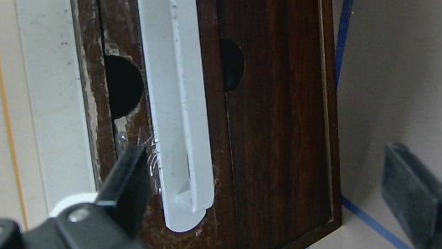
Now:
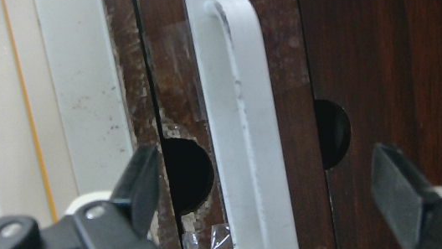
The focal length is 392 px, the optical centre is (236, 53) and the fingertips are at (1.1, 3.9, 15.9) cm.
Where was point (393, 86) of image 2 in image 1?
[275, 35]
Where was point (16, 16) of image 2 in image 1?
out of view
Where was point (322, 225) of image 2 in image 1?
[221, 134]
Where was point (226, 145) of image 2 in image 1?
[155, 63]
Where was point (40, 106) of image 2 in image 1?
[2, 18]
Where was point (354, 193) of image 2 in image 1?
[244, 112]
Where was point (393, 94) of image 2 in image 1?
[274, 41]
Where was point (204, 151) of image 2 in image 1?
[137, 68]
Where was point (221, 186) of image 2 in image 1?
[149, 96]
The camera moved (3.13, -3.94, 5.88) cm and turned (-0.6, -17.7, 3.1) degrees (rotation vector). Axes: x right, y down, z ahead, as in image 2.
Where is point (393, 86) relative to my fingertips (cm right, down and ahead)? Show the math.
Match in image 1: (275, 35)
Lens distortion: small
With the camera's turn undone = (275, 35) rotated by (0.6, 17.7, -3.1) degrees = (404, 23)
Shift in y = 23 - 86 = -63 px
Pixels from centre = 23 - 53 = -30 px
Depth = (focal length * move down - pixels from centre * move ahead) / shift = (392 * (-3.94) - (-30) * 5.88) / (-63) = (-1544.48 - (-176.4)) / (-63) = -1368.08 / (-63) = 21.7 cm
Right of the camera = (x - centre x) * depth / focal length = (393 - 236) * 21.7 / 392 = 8.7 cm
Down from the camera = (y - centre y) * depth / focal length = (86 - 53) * 21.7 / 392 = 1.8 cm
Offset = (right, down, depth) - fingertips = (8.7, 1.8, 21.7) - (1.1, 3.9, 15.9) = (7.6, -2.1, 5.8) cm
Between the fingers? no
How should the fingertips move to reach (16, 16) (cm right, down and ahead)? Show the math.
Match in image 1: out of view, so can't triangulate
Depth by eye ≈ 16.7 cm
Right of the camera = (x - centre x) * depth / focal length = (16 - 236) * 16.7 / 392 = -9.4 cm
Down from the camera = (y - centre y) * depth / focal length = (16 - 53) * 16.7 / 392 = -1.6 cm
Offset = (right, down, depth) - fingertips = (-9.4, -1.6, 16.7) - (1.1, 3.9, 15.9) = (-10.5, -5.5, 0.8) cm
Between the fingers? no
